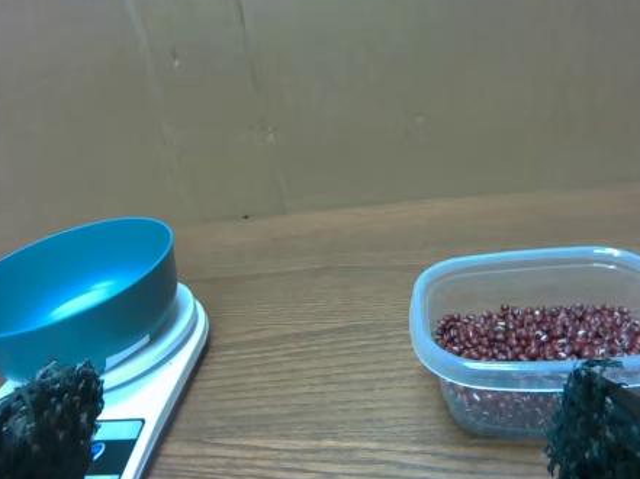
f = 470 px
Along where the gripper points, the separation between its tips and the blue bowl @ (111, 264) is 31.0 centimetres.
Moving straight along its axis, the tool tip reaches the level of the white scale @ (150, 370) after 20.3 centimetres.
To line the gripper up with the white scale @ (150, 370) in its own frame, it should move 14.1 centimetres left and 18.2 centimetres down.
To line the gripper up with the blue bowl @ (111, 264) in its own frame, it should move 21.2 centimetres left and 15.2 centimetres down.
